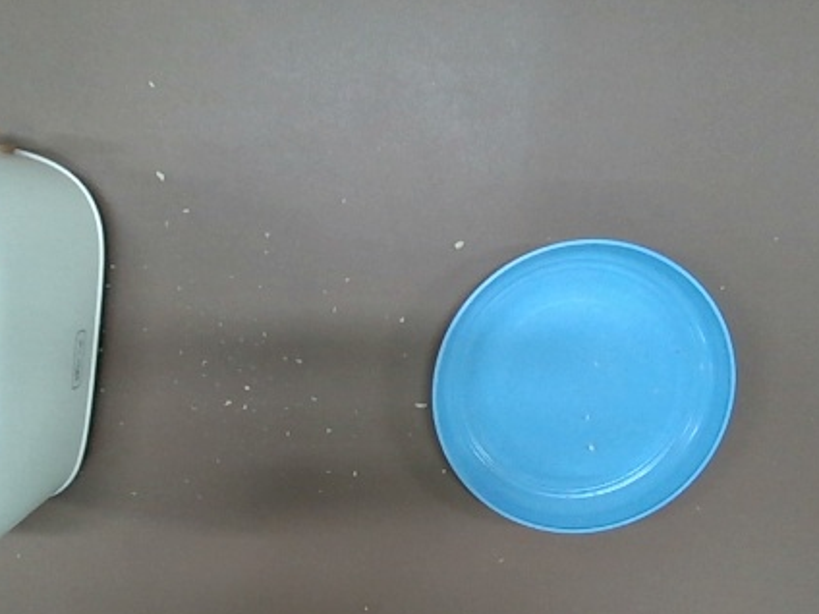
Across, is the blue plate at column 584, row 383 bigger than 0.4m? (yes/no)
no
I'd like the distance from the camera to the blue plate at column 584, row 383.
around 0.507m
